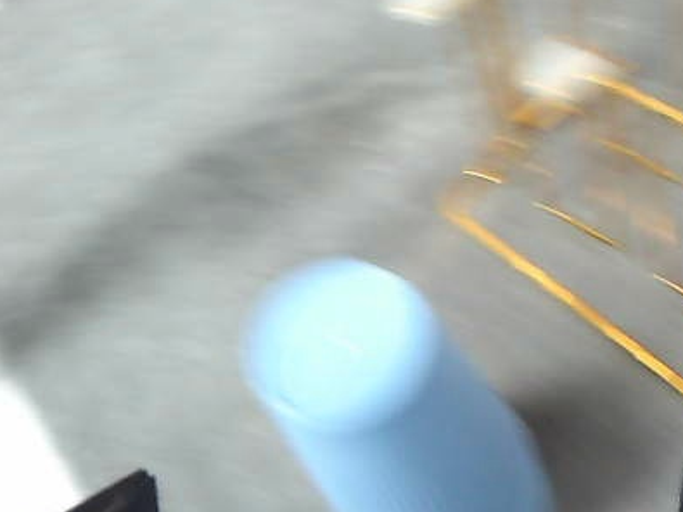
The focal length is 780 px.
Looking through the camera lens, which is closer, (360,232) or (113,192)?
(360,232)

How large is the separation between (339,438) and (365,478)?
2.6 cm

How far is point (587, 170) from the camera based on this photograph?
43.0 centimetres

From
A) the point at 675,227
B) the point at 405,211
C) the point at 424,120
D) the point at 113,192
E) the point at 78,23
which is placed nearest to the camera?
the point at 675,227

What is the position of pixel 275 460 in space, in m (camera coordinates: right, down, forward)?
(-0.033, 0.103, 0.392)

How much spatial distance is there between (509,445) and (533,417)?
0.071 metres

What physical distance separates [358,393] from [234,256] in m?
0.278

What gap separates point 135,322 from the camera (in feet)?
1.592

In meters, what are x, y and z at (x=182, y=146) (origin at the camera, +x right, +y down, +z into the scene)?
(-0.111, -0.077, 0.570)

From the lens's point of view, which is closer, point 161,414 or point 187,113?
point 161,414

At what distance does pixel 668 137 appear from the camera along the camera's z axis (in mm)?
423

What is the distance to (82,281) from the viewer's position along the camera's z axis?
0.524m

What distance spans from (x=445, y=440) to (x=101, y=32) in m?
0.565

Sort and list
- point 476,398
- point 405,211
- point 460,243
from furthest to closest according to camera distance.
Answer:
point 405,211 → point 460,243 → point 476,398

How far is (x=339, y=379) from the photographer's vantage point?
226 mm

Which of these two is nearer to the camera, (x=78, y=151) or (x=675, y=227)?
(x=675, y=227)

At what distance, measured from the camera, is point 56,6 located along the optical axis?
2.465ft

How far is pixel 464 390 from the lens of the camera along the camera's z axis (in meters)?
0.251

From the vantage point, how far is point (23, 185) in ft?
1.990

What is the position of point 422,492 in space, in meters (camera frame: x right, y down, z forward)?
(0.027, 0.080, 0.257)

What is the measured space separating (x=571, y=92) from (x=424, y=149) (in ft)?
0.699

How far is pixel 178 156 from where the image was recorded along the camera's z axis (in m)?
0.565

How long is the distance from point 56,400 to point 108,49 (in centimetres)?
32.9
